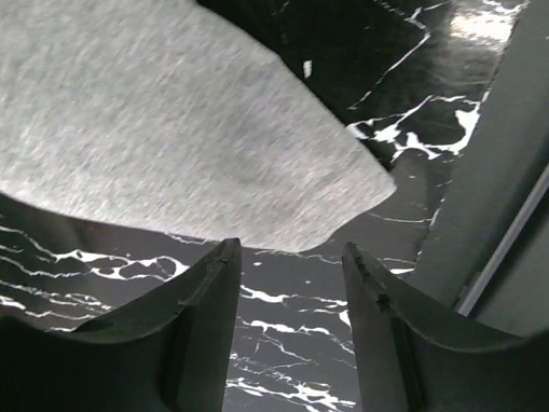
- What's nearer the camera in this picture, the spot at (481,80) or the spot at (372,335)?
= spot at (372,335)
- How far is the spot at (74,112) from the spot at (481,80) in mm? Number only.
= 142
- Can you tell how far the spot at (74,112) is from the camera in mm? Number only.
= 151
